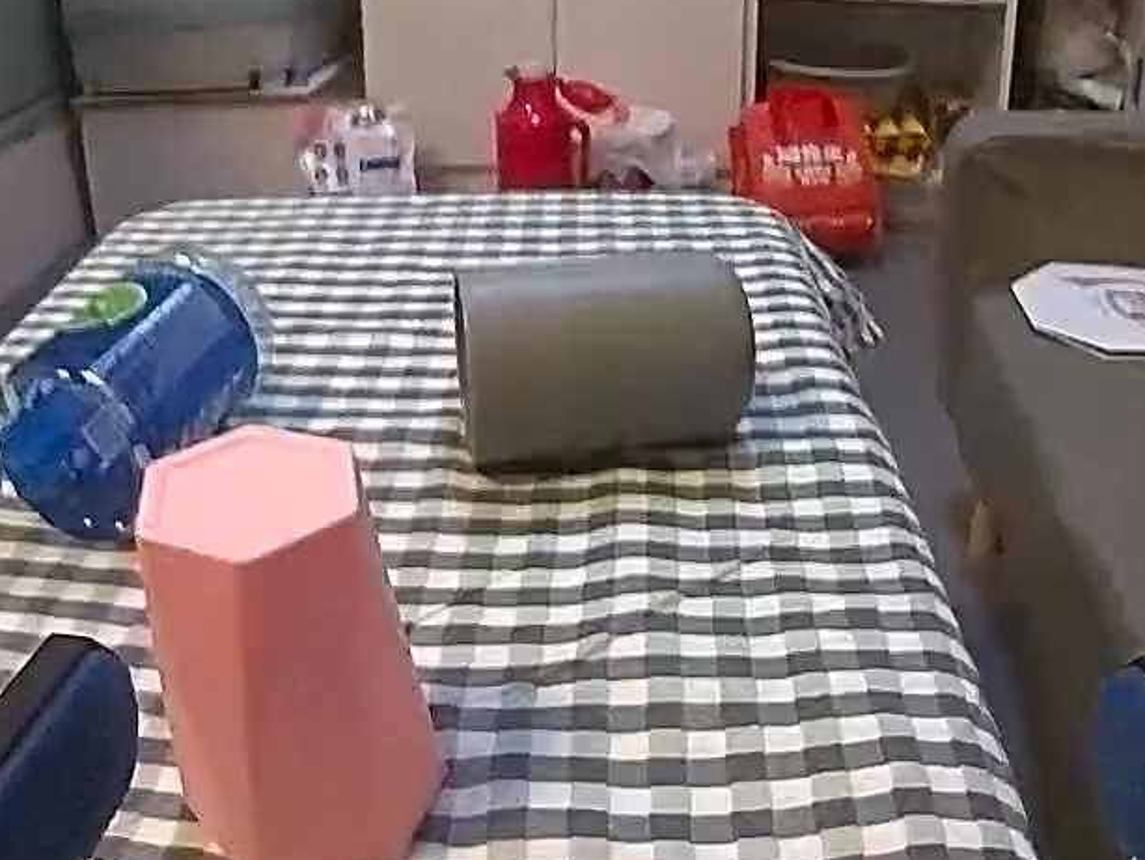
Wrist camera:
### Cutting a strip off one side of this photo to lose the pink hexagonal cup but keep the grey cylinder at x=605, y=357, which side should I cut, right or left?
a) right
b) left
b)

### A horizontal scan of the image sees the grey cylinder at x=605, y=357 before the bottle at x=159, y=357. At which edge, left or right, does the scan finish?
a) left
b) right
a)

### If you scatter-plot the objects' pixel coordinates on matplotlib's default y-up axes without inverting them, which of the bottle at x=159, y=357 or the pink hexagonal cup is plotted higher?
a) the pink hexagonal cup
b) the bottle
a)

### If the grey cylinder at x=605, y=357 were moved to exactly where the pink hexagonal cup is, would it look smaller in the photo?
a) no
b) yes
a)

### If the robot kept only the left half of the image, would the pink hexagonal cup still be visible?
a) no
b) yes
b)

